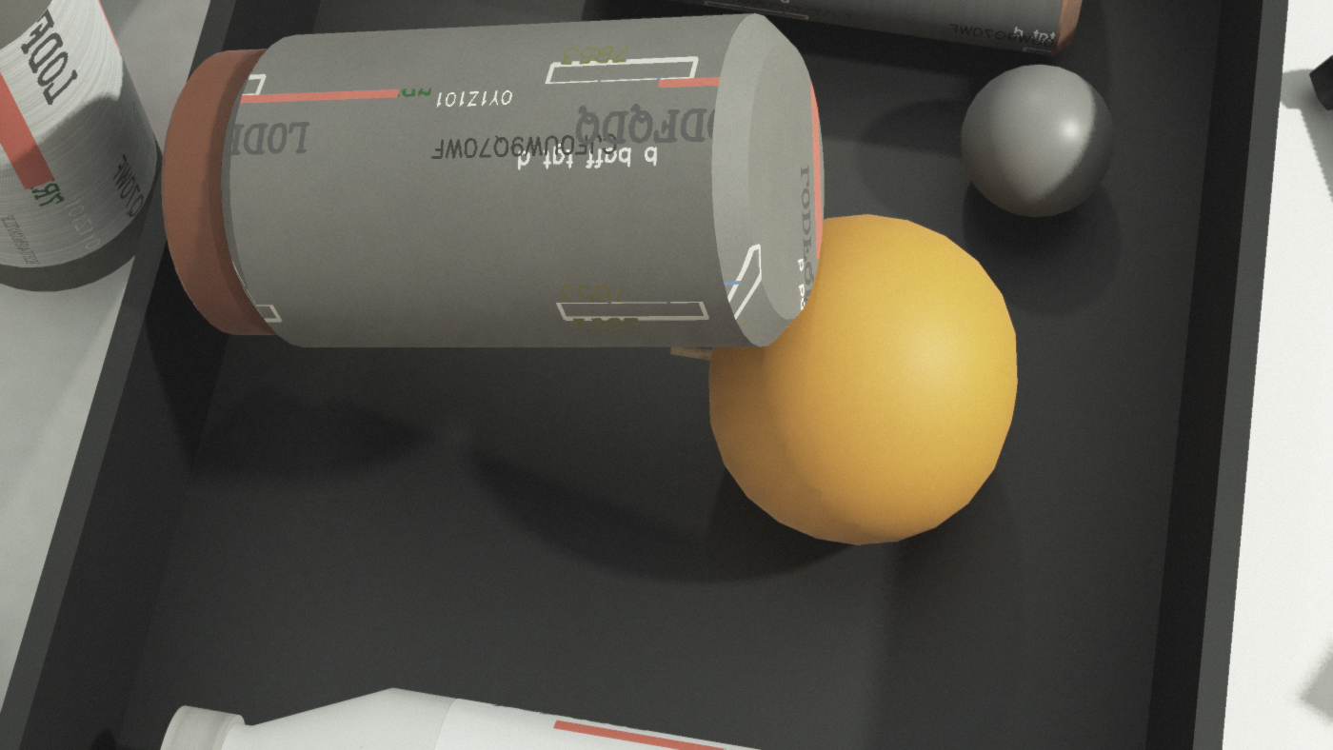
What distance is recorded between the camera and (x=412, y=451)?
0.630 meters

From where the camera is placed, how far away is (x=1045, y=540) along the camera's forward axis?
0.618m

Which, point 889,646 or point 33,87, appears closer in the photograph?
point 33,87

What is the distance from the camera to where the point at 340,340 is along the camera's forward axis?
22.01 inches

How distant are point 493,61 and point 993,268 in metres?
0.177

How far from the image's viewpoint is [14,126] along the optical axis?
0.577m

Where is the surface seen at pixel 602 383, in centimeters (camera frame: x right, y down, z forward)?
(-1.7, 0.2, 63.7)

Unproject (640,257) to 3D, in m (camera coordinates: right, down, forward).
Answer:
(-0.005, -0.025, 0.513)

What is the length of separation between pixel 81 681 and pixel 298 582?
7.0cm

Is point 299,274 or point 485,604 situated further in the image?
point 485,604

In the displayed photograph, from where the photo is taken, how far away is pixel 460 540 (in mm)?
620

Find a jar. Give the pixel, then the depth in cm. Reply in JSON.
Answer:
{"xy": [502, 186], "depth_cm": 51.8}

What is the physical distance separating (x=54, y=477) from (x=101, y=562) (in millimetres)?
75

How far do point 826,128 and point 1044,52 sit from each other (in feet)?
0.202

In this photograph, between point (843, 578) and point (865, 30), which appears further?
point (865, 30)

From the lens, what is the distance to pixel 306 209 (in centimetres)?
53.3

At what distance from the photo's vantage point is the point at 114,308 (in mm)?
650

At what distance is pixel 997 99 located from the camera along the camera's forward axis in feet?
2.064
